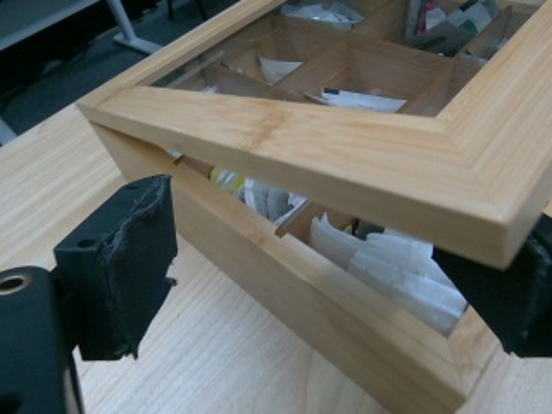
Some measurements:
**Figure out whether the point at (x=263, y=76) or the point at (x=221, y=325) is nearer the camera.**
The point at (x=221, y=325).

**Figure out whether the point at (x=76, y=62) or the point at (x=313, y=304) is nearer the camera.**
The point at (x=313, y=304).

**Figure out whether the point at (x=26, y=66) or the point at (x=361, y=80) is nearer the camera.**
The point at (x=361, y=80).

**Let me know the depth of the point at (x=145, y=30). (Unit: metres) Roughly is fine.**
~2.03 m.

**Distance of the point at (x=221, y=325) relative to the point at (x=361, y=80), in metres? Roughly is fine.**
~0.18 m.

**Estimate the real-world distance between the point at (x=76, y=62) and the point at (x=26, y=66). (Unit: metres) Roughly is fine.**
~0.22 m.

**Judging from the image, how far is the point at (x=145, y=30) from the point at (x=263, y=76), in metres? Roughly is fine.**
~2.07 m.

